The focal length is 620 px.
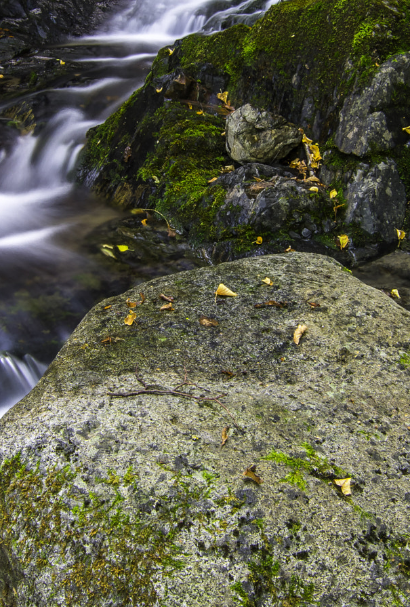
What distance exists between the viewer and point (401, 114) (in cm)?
421

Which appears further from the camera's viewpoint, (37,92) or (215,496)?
(37,92)

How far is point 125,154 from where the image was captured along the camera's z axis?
5829 millimetres

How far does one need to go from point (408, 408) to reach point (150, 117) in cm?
416

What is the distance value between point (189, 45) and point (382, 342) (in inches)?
172

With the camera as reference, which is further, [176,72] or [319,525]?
[176,72]

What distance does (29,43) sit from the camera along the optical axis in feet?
30.0

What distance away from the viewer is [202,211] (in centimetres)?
487

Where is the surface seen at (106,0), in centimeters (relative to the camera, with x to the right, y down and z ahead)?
(-175, -538, 1034)

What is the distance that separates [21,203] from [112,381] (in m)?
4.12

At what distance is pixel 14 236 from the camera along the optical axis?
5.33 metres

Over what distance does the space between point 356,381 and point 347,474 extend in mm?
486

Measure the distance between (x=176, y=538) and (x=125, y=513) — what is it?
159 mm

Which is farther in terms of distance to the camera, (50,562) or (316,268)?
(316,268)

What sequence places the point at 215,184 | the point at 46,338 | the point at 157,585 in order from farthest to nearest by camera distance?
1. the point at 215,184
2. the point at 46,338
3. the point at 157,585

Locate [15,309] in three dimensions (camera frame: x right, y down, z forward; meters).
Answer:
(-1.28, 0.01, 4.26)

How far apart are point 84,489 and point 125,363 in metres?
0.65

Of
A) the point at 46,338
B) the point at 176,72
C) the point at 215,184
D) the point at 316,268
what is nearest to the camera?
the point at 316,268

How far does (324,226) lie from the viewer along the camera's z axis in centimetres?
442

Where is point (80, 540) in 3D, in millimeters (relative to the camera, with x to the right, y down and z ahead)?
(-339, 628, 1805)

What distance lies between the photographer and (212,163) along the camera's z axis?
508 centimetres

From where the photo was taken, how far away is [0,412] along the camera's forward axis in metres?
3.66

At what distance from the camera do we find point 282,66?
491cm
